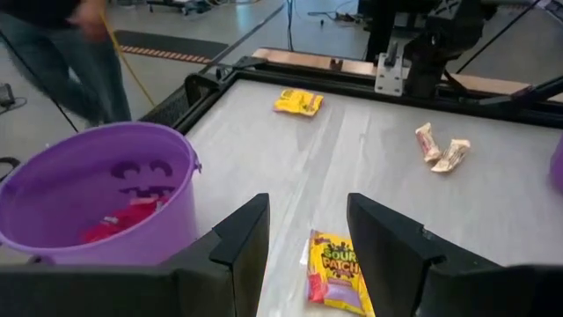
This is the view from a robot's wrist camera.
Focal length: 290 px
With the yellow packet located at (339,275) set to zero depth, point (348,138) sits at 17.6 cm.
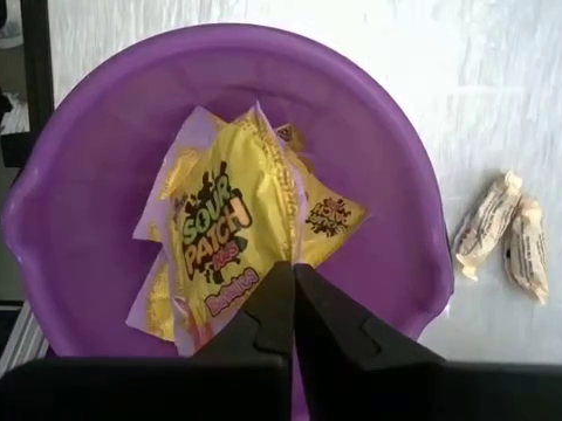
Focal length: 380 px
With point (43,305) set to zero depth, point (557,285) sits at 14.9 cm.
